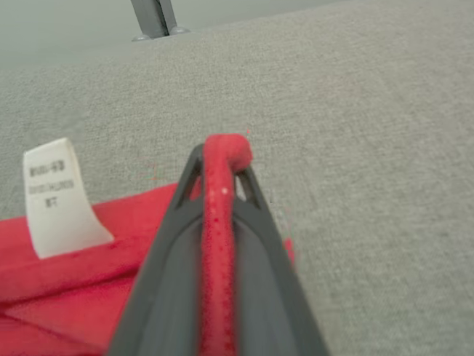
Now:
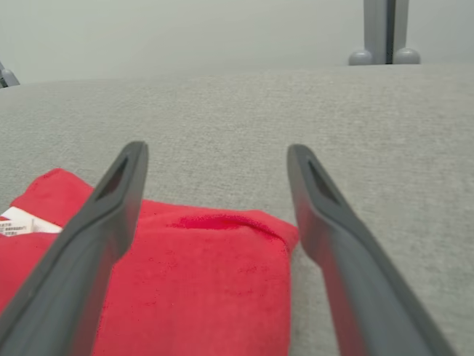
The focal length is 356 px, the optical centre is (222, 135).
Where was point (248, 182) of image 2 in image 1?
out of view
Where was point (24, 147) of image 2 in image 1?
out of view
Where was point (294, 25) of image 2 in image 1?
[69, 19]
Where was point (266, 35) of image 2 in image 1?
[43, 33]
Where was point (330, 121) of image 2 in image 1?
[33, 108]
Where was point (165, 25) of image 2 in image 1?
out of view
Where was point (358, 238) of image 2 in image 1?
on the gripper
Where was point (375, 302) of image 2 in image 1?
on the gripper
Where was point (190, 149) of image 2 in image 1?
out of view
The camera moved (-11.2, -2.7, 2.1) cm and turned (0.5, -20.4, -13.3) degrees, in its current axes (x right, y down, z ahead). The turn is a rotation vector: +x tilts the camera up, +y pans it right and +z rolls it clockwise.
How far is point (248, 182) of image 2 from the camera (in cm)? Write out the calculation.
Same point in image 1: out of view, so can't triangulate
Depth by eye ≈ 23.0 cm
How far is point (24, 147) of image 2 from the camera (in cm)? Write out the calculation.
Same point in image 1: out of view, so can't triangulate
Depth by eye ≈ 34.8 cm
